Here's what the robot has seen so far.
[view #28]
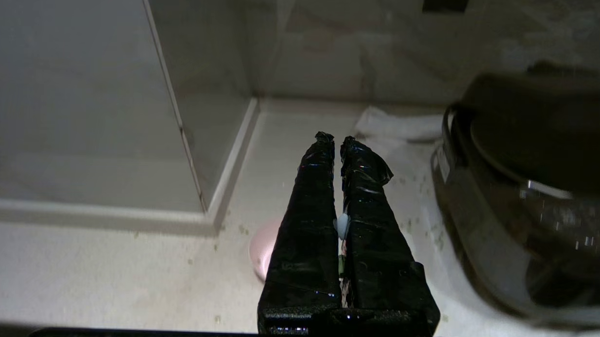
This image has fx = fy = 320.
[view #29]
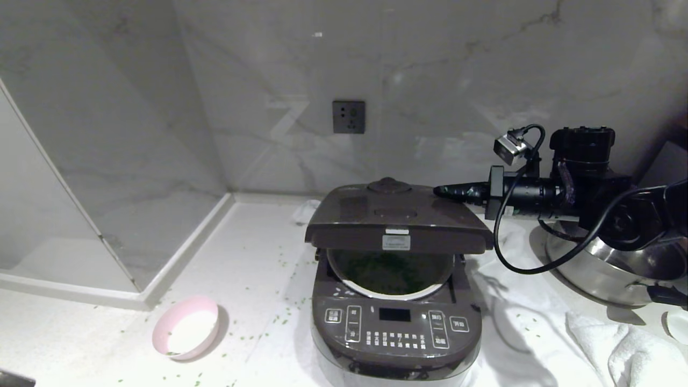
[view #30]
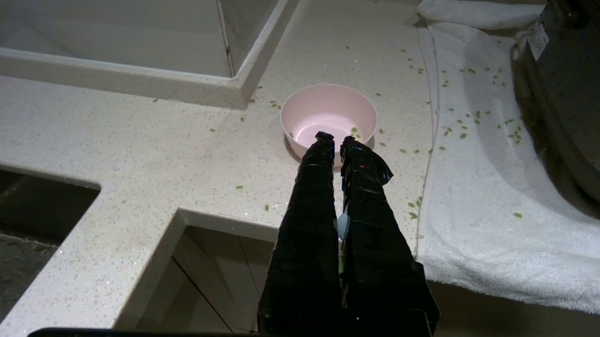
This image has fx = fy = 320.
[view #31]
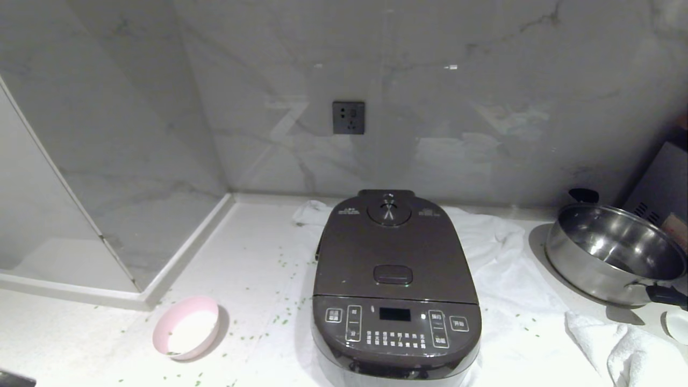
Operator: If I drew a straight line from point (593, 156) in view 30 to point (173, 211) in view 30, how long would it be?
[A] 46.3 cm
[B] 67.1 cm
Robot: A
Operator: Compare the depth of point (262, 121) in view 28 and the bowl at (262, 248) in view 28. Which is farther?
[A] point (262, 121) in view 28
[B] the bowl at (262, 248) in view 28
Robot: A
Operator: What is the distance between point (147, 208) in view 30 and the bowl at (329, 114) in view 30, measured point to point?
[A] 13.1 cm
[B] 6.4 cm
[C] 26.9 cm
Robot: C
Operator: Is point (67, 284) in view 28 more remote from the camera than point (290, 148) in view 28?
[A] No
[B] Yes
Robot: A
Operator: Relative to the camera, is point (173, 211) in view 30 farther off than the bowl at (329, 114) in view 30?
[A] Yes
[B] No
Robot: B
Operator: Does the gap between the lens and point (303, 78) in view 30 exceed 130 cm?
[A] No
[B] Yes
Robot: A
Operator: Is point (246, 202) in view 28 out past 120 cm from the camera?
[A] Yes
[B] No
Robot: B
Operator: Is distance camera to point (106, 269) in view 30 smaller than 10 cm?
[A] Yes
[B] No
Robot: B
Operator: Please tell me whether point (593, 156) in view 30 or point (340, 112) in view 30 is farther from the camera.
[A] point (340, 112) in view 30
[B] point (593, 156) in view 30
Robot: A
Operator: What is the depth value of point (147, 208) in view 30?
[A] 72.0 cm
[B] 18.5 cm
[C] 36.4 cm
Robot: C
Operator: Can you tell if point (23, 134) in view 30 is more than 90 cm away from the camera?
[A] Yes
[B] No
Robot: B
